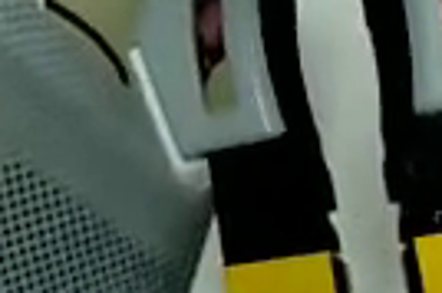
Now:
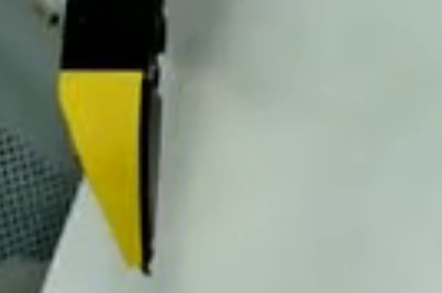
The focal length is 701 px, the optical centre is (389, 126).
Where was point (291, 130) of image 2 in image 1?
hidden
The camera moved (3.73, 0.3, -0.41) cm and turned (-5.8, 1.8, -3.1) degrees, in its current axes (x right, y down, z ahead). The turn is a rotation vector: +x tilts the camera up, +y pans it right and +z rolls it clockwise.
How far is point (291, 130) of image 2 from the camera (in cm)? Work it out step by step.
In image 1: hidden, so can't triangulate
Estimated depth ≈ 24.6 cm
